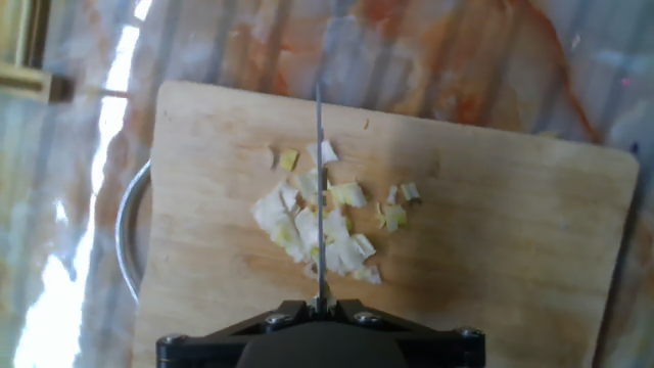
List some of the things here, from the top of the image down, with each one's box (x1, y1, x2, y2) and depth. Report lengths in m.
- wooden cutting board: [134, 82, 638, 368], 0.321 m
- chopped white cabbage piece: [307, 140, 338, 165], 0.326 m
- chopped white cabbage piece: [279, 149, 299, 172], 0.330 m
- round metal ring: [114, 160, 150, 304], 0.362 m
- chopped white cabbage piece: [277, 181, 298, 213], 0.332 m
- chopped white cabbage piece: [401, 182, 420, 201], 0.322 m
- chopped white cabbage piece: [329, 182, 367, 208], 0.326 m
- chopped white cabbage piece: [250, 188, 286, 233], 0.335 m
- chopped white cabbage piece: [385, 204, 407, 233], 0.321 m
- chopped white cabbage piece: [295, 208, 319, 249], 0.331 m
- chopped white cabbage piece: [323, 209, 349, 243], 0.328 m
- chopped white cabbage piece: [269, 215, 302, 248], 0.336 m
- chopped white cabbage piece: [352, 234, 376, 259], 0.327 m
- chopped white cabbage piece: [330, 237, 365, 272], 0.328 m
- chopped white cabbage piece: [325, 244, 341, 272], 0.331 m
- chopped white cabbage piece: [303, 262, 319, 280], 0.337 m
- chopped white cabbage piece: [352, 266, 382, 284], 0.331 m

